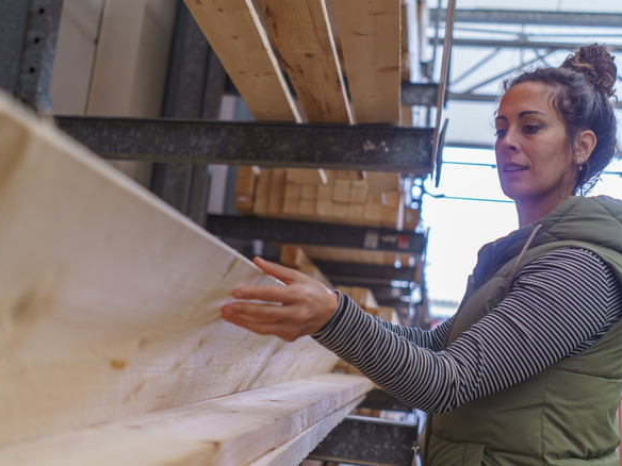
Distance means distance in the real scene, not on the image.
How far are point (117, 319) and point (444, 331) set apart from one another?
59.1 inches

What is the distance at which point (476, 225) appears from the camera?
13.0 metres

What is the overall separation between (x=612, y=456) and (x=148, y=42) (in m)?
4.16

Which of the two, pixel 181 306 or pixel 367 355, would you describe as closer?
pixel 181 306

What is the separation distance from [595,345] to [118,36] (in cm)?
397

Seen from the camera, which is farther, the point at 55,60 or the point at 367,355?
the point at 55,60

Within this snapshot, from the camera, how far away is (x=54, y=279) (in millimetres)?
684

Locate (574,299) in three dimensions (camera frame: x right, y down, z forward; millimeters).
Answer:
(560, 141, 1386)

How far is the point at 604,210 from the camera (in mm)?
1549

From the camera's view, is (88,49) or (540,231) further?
(88,49)

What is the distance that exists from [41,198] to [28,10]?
6.70ft

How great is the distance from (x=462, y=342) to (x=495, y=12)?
25.7 ft

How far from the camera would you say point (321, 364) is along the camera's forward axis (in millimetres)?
2861

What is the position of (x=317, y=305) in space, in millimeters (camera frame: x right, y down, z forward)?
(12, 127, 1136)

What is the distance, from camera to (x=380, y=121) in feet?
9.18

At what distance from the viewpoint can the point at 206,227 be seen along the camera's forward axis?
16.0ft

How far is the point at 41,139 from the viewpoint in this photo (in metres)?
0.54

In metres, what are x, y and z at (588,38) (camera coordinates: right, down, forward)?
(3.60, -2.52, 8.46)

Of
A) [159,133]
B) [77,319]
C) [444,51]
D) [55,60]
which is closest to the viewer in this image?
[77,319]

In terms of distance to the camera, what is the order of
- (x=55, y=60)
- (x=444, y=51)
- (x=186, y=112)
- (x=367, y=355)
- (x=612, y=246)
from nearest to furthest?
(x=367, y=355) → (x=612, y=246) → (x=444, y=51) → (x=55, y=60) → (x=186, y=112)

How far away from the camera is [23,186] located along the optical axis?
1.86 ft

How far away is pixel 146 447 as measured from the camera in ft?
2.62

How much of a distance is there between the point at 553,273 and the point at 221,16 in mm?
1344
